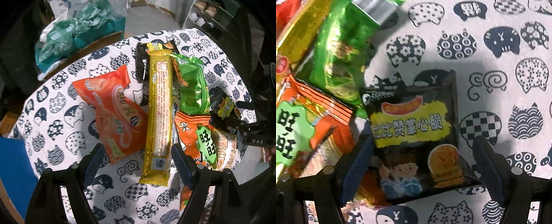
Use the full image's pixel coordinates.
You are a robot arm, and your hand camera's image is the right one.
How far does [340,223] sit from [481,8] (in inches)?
8.36

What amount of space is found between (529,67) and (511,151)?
87 mm

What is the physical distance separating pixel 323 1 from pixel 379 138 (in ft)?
0.479

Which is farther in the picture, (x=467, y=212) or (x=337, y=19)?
(x=467, y=212)

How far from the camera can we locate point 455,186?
110mm

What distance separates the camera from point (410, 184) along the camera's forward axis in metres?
0.112

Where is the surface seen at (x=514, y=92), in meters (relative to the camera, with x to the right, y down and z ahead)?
(0.097, -0.017, 0.134)

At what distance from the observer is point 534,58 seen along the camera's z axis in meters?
0.126

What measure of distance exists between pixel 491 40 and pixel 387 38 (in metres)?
0.111

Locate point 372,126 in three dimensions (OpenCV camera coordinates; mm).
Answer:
(-32, 11, 124)

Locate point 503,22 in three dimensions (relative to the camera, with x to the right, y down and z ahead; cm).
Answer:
(9.6, -9.5, 13.6)

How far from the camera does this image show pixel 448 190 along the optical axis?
111 millimetres

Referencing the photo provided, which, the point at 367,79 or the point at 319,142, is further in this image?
the point at 367,79

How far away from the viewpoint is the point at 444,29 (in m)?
0.153

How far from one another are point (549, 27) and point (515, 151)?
149 millimetres

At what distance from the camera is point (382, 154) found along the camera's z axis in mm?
118

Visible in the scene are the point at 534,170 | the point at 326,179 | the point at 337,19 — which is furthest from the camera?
the point at 534,170

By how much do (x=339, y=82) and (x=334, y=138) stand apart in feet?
0.152

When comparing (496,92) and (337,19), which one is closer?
(337,19)

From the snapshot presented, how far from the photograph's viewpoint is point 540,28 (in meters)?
0.123

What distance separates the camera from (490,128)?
13.9 cm

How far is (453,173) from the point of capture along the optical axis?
110 mm

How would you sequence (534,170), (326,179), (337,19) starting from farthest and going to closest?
1. (534,170)
2. (337,19)
3. (326,179)
